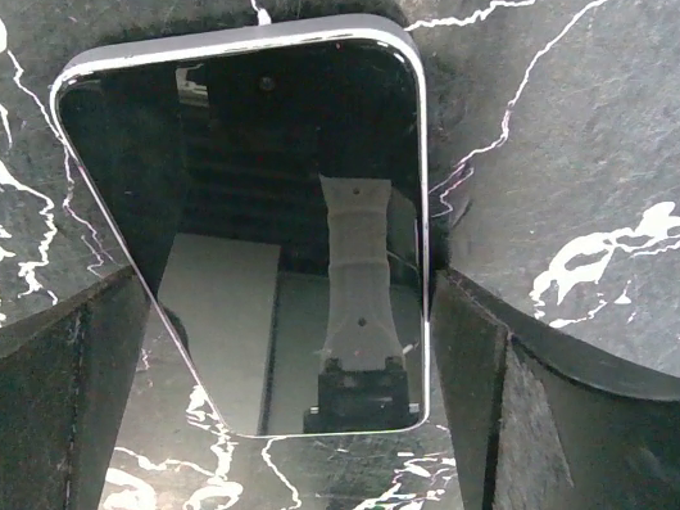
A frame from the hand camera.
Q1. Check whether the phone near 244,136 measures more than 7 inches from side to side. True or false?
A1. false

